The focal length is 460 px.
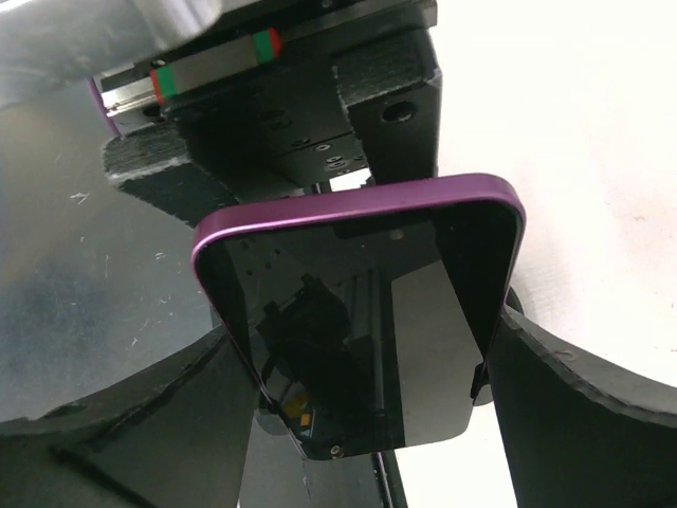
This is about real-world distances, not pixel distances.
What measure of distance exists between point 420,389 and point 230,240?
85 mm

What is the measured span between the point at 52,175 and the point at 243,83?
1.855ft

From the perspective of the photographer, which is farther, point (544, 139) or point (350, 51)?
point (544, 139)

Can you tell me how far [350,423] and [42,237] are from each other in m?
0.525

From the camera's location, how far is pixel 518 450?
11.7cm

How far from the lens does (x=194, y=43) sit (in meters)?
0.098

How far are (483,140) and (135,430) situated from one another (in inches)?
14.04

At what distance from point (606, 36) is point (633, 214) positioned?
0.482 ft

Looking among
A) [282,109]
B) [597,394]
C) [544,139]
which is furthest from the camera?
[544,139]

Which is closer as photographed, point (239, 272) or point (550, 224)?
point (239, 272)

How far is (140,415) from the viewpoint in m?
0.073

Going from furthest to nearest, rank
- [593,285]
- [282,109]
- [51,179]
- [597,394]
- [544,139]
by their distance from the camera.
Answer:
[51,179]
[544,139]
[593,285]
[282,109]
[597,394]

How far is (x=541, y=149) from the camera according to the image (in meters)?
0.348

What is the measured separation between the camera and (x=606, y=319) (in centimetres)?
30.9

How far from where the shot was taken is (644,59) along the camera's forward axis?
1.082ft

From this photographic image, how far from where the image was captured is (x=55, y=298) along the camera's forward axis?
0.525 meters

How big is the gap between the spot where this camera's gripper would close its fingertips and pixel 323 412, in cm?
3.7

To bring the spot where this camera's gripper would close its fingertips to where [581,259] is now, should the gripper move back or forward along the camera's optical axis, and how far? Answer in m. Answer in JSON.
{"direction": "forward", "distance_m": 0.174}

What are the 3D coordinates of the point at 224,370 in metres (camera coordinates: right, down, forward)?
(-0.023, 0.024, 0.095)

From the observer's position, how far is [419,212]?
8.6 cm

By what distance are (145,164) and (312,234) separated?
4.3 centimetres

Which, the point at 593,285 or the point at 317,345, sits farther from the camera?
the point at 593,285

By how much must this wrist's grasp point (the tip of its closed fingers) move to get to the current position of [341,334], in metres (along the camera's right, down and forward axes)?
(-0.011, 0.002, -0.031)

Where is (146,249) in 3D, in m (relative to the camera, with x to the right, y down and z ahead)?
(-0.196, -0.005, 0.487)

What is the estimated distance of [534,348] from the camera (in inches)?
4.21

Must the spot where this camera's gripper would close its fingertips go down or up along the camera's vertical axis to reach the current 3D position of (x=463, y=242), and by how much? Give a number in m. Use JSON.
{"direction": "up", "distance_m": 0.021}

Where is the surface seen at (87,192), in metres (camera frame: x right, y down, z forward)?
(-0.280, -0.069, 0.536)
